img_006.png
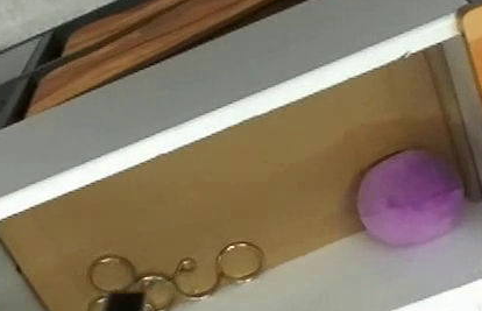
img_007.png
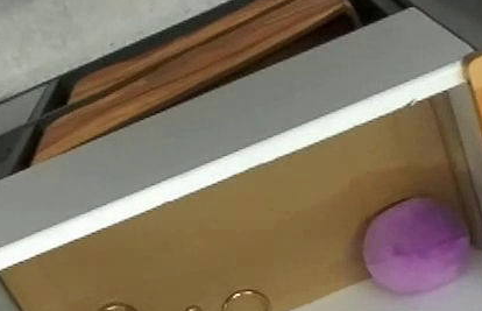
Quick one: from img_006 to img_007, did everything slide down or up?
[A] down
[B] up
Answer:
A
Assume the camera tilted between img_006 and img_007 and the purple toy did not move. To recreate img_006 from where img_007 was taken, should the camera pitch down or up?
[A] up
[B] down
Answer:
B
